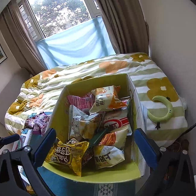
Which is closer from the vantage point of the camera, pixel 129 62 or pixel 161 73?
pixel 161 73

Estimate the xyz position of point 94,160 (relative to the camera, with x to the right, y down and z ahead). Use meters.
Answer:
(-0.007, 0.170, 0.213)

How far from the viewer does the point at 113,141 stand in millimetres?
211

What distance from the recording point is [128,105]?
0.28 metres

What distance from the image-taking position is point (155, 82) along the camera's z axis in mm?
634

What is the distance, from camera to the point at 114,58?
107.9 centimetres

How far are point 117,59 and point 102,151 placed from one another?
3.466 feet

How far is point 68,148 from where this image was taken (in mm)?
180

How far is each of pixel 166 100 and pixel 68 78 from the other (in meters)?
0.96

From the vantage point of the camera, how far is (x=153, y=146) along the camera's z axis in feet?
0.24

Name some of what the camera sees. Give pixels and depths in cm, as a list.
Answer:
- flowered duvet (79,72): 102.5 cm
- green curved pillow (169,108): 44.8 cm
- yellow pack (67,155): 17.1 cm
- green-lined cardboard box (58,108): 28.7 cm

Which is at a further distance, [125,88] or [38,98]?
[38,98]

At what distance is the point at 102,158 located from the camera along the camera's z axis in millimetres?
197

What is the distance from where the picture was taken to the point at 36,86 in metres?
1.13

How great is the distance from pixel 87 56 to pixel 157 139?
1.48 meters

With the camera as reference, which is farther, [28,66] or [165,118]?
[28,66]

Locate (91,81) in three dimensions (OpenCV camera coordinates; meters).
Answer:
(-0.023, -0.064, 0.347)

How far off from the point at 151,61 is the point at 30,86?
159.0 cm
